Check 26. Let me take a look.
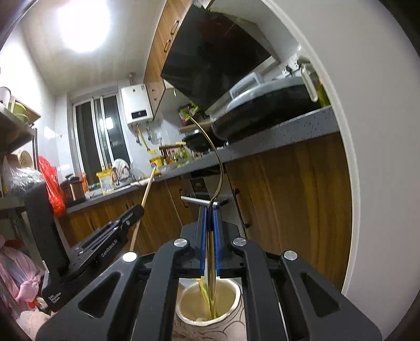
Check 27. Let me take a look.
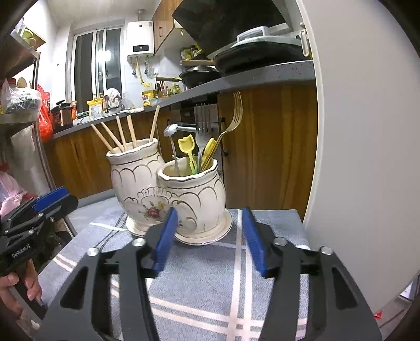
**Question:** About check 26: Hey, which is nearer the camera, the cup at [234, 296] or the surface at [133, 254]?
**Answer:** Pretty sure it's the surface at [133, 254].

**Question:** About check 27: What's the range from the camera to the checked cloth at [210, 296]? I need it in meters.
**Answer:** 0.148 meters.

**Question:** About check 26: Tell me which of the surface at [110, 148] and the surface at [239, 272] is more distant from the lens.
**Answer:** Looks like the surface at [110, 148].

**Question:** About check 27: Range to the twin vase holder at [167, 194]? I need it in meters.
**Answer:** Maybe 0.194 meters.

